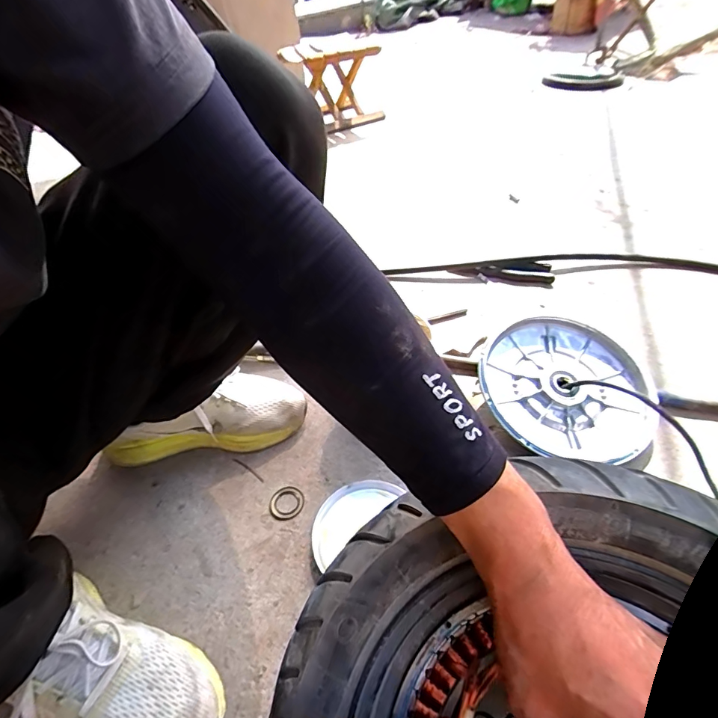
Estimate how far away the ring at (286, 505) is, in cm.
50.3
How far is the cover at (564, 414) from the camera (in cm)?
56.6
